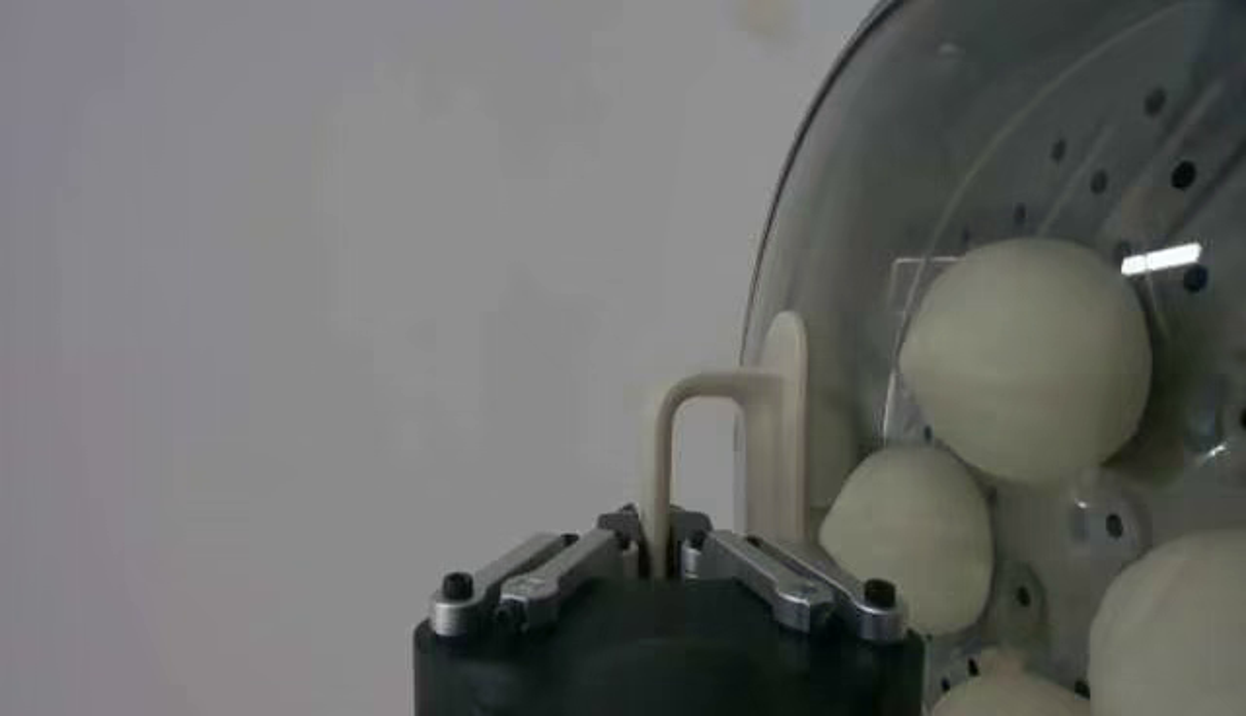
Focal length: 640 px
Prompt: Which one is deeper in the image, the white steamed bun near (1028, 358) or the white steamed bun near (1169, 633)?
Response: The white steamed bun near (1028, 358)

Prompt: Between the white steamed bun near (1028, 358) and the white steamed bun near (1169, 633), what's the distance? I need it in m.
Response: About 0.07m

